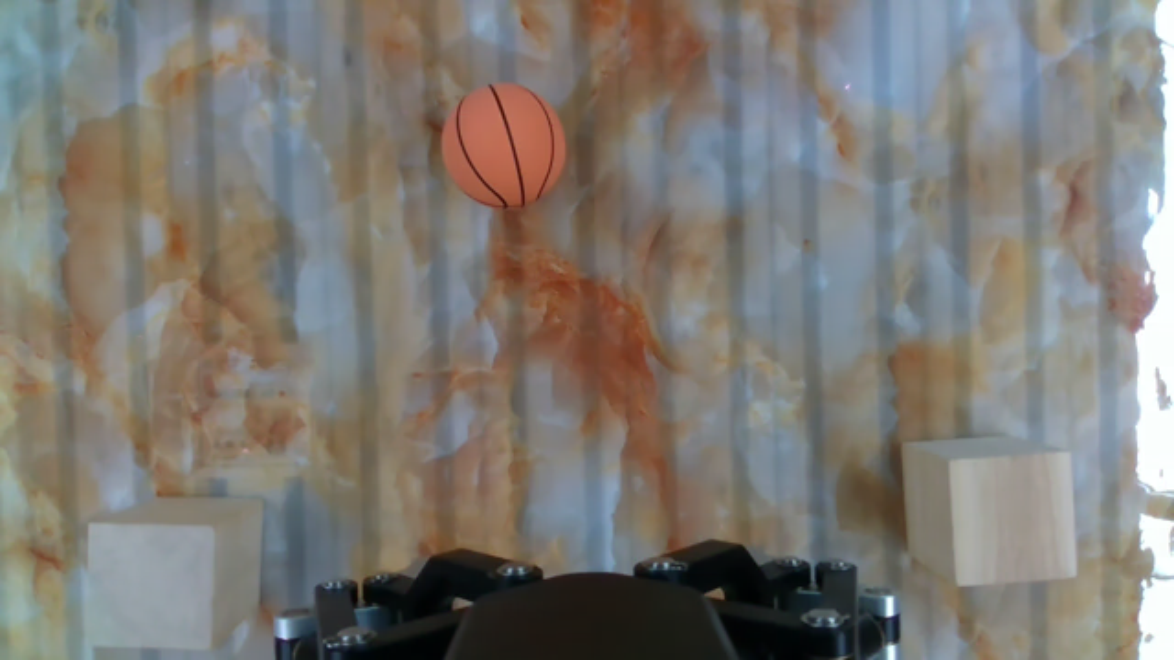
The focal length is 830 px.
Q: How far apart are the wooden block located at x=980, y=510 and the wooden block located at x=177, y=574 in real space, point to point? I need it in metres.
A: About 0.377 m.
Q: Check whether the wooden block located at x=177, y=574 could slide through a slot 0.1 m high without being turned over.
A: Yes.
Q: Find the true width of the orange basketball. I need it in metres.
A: About 0.058 m.
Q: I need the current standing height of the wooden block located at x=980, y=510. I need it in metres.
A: About 0.060 m.
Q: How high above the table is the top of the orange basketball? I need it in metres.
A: About 0.056 m.
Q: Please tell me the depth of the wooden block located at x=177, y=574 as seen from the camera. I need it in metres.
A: About 0.386 m.
